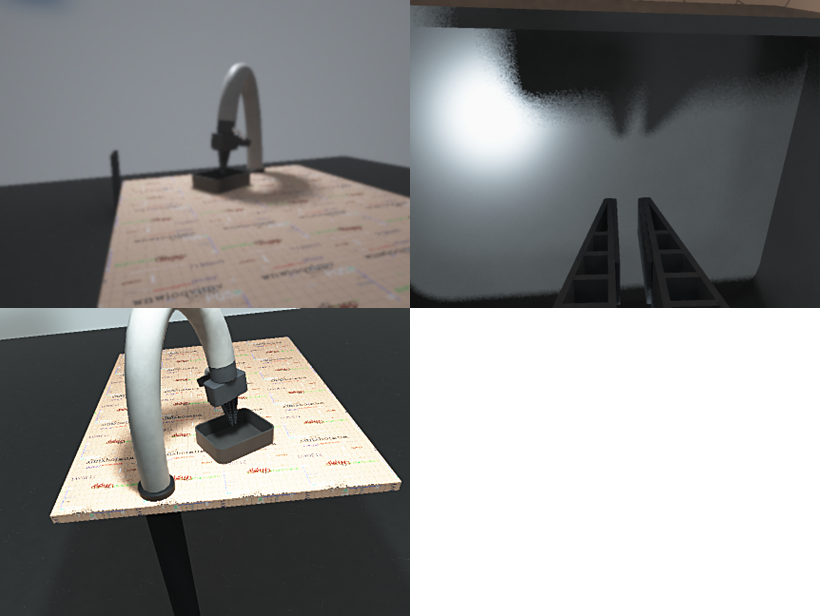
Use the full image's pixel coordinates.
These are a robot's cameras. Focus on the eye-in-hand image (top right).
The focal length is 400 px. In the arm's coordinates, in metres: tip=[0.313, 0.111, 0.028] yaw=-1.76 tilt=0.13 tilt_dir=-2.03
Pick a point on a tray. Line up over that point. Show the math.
Tray: at (612, 131)
Where the gripper would land: (608, 154)
Error right in the image ~ 0.002 m
Error up in the image ~ 0.010 m
Image right, in the arm's axes = (cos(yaw), sin(yaw)) = (cos(-1.76), sin(-1.76)) = (-0.188, -0.982)
Image up, in the arm's axes = (-sin(yaw), cos(yaw)) = (0.982, -0.188)
Move = error right * image right + error up * image up = 0.002 * (-0.188, -0.982) + 0.010 * (0.982, -0.188) = (0.009, -0.004) m
Target = tip + move = (0.313, 0.111) + (0.009, -0.004) = (0.322, 0.107) m
Length of the move = sqrt(0.009**2 + (-0.004)**2) = 0.010 m
Lined up before moving (within 0.02 m)? 0.010 < 0.02, so yes
